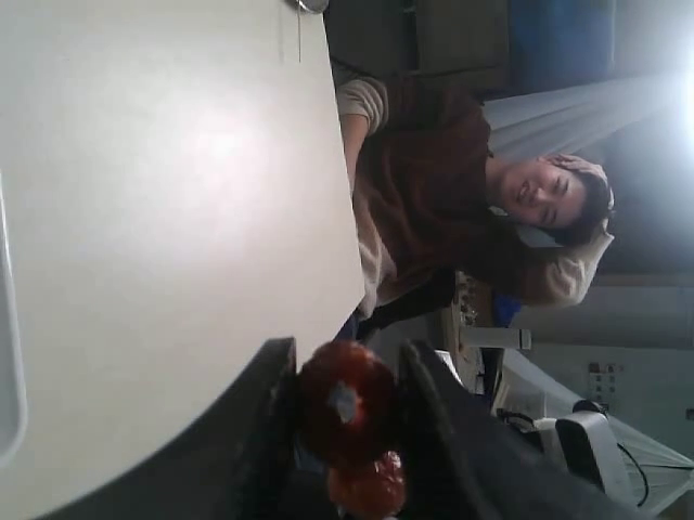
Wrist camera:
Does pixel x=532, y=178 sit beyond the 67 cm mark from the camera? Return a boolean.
True
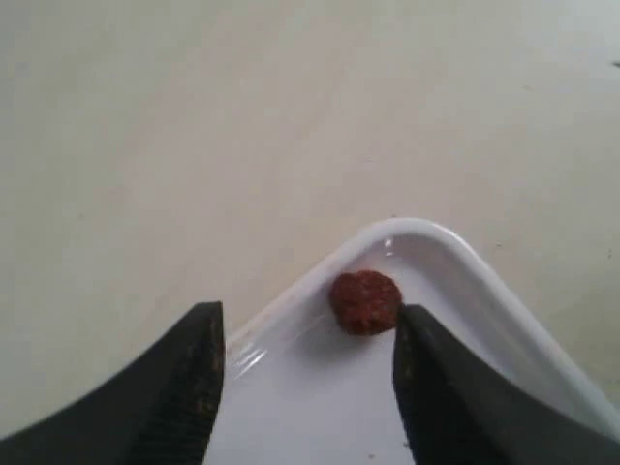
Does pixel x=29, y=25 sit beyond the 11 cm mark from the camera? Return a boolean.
True
